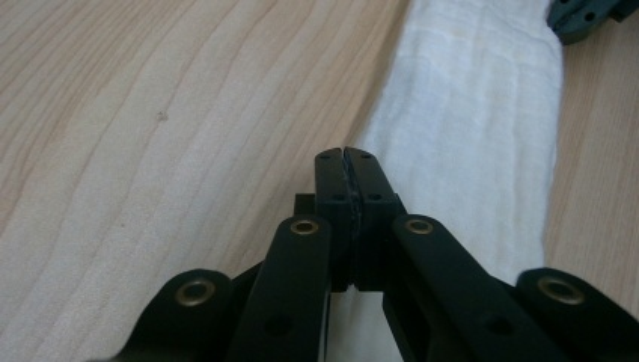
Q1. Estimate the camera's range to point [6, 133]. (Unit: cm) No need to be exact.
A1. About 11 centimetres

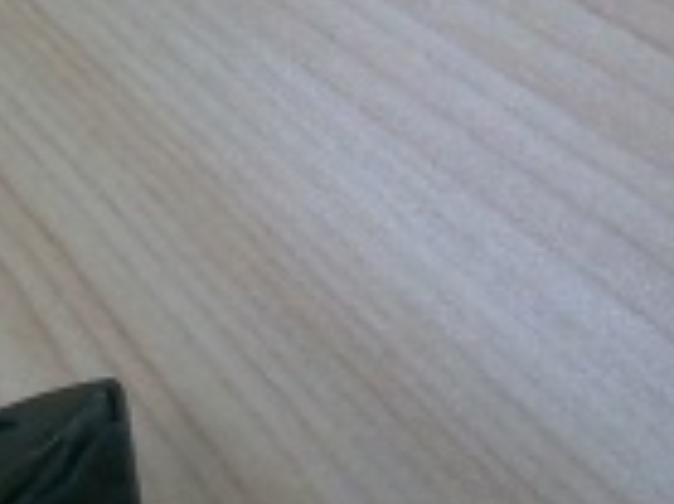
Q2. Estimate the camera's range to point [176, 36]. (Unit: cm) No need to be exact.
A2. About 14 centimetres

